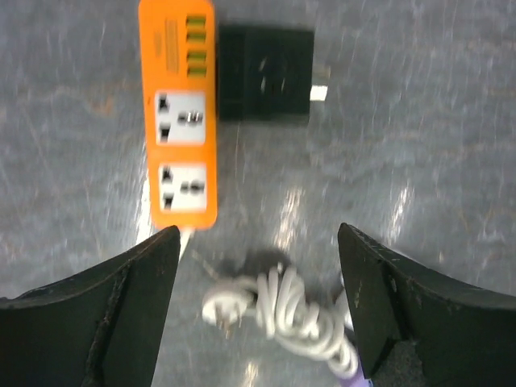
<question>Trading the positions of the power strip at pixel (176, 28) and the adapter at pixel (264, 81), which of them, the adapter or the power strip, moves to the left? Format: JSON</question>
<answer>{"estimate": "the adapter"}</answer>
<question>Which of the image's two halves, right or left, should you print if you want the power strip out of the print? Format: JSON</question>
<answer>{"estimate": "right"}</answer>
